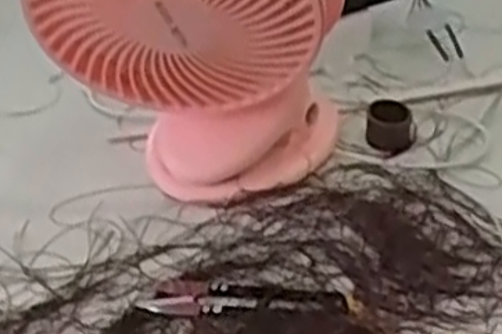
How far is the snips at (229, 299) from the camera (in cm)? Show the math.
Opposite edges: (137, 301), (349, 301)
Real size: about 10.2 cm
Size in the image = 349 - 137 = 212 px
Focal length: about 950 px
Distance from the camera = focal length * real size / size in the image = 950 * 10.2 / 212 = 45.7 cm
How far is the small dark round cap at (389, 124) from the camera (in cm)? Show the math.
Opposite edges: (389, 99), (389, 155)
Real size: about 3.2 cm
Size in the image = 155 - 99 = 56 px
Distance from the camera = focal length * real size / size in the image = 950 * 3.2 / 56 = 54.3 cm
